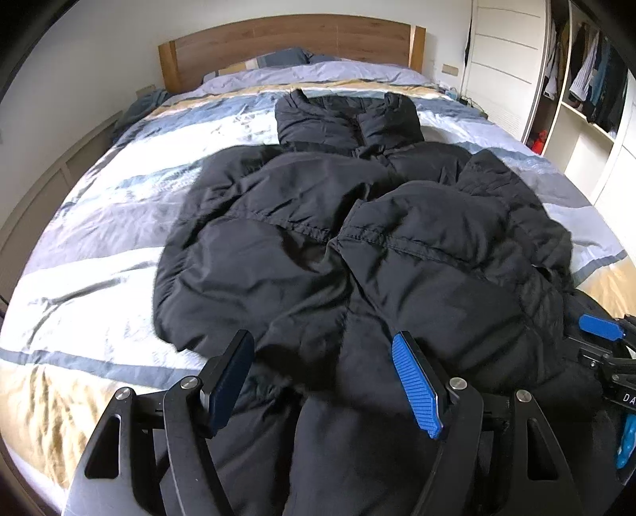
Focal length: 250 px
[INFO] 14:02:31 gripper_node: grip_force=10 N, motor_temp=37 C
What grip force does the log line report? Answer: 10 N
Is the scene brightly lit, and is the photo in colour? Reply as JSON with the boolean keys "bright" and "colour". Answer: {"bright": true, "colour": true}
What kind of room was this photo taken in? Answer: A bedroom
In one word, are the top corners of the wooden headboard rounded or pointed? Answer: Rounded
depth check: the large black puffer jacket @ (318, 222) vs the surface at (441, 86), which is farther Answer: The surface at (441, 86), I'd say.
